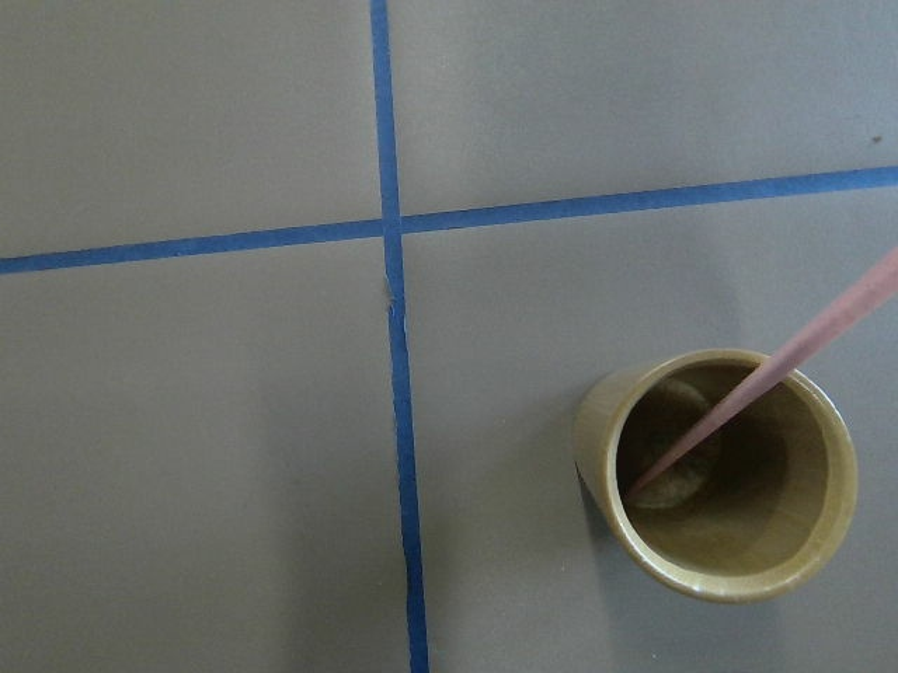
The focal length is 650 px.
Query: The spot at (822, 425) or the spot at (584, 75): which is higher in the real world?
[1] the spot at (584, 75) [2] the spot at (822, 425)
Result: [2] the spot at (822, 425)
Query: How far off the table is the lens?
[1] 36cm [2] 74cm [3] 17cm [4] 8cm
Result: [1] 36cm
